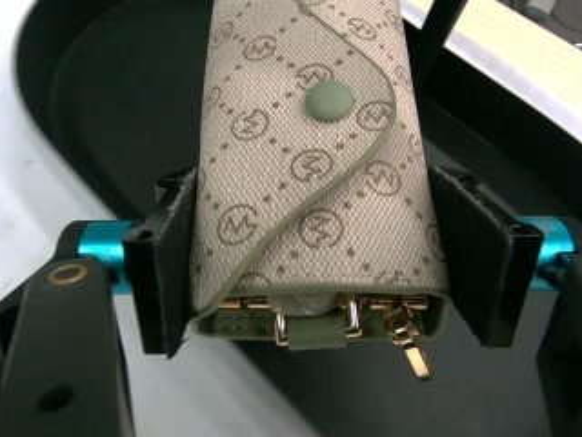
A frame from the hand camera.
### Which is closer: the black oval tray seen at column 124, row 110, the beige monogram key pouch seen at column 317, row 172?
The beige monogram key pouch.

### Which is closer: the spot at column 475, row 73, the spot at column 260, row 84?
The spot at column 260, row 84.

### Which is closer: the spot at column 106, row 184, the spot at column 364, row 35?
The spot at column 364, row 35.

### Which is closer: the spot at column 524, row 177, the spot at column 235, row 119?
The spot at column 235, row 119.

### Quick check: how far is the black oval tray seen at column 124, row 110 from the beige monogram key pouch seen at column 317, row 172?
Approximately 5 in.

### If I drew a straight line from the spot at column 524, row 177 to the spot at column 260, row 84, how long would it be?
Approximately 6 in.

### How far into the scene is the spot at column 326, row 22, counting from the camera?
Approximately 5 in.

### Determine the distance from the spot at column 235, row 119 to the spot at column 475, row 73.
Approximately 5 in.

